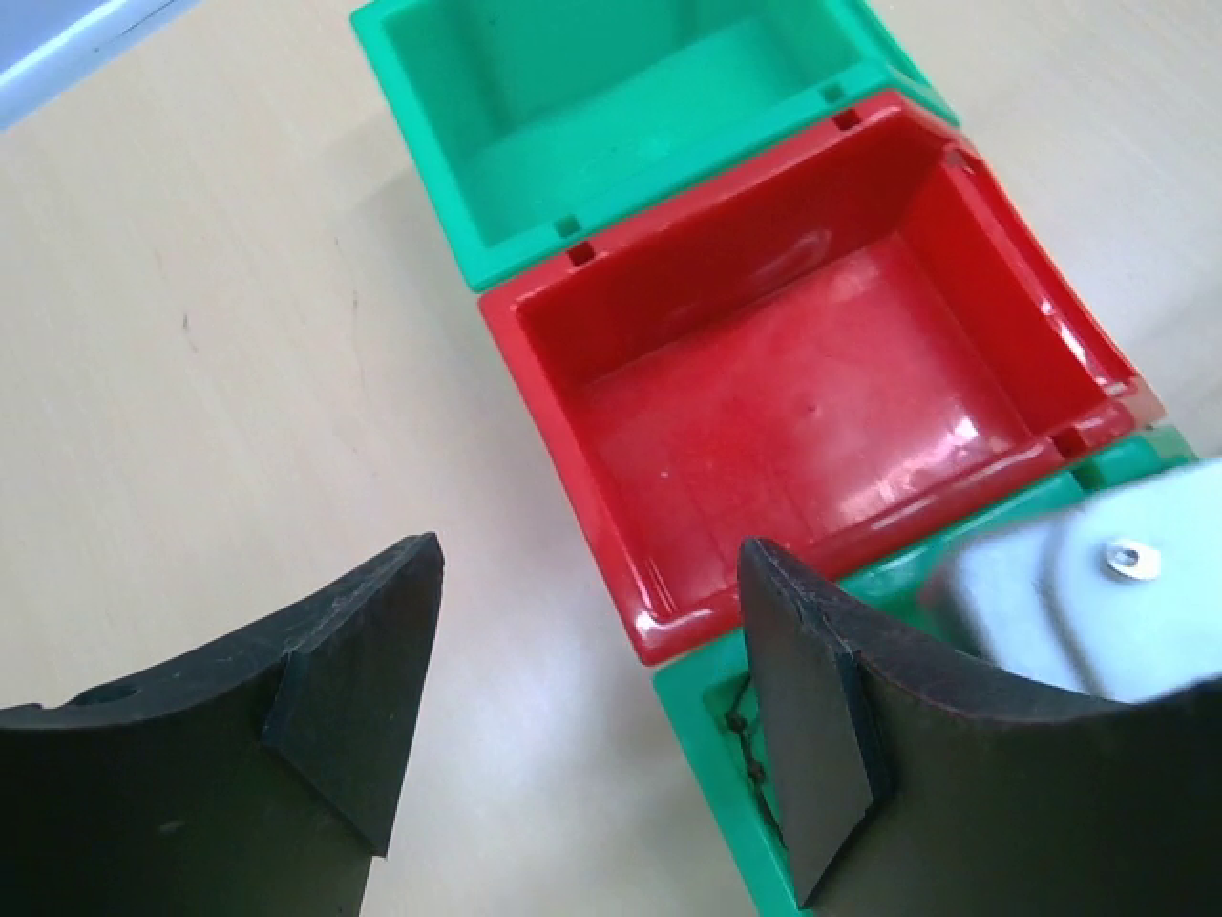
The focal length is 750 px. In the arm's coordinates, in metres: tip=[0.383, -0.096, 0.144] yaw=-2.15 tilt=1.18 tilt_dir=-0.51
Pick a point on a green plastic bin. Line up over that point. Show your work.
Green plastic bin: at (554, 115)
Spot straight below the gripper: (623, 582)
Error right in the image ≈ -0.039 m
Error up in the image ≈ 0.213 m
Image right, in the arm's axes = (cos(yaw), sin(yaw)) = (cos(-2.15), sin(-2.15)) = (-0.547, -0.837)
Image up, in the arm's axes = (-sin(yaw), cos(yaw)) = (0.837, -0.547)
Move = error right * image right + error up * image up = -0.039 * (-0.547, -0.837) + 0.213 * (0.837, -0.547) = (0.200, -0.084) m
Goal = tip + move = (0.383, -0.096) + (0.200, -0.084) = (0.583, -0.180) m
Length of the move = sqrt(0.200^2 + (-0.084)^2) = 0.217 m
Lined up before the move (within 0.02 m)? 0.217 >= 0.02, so no
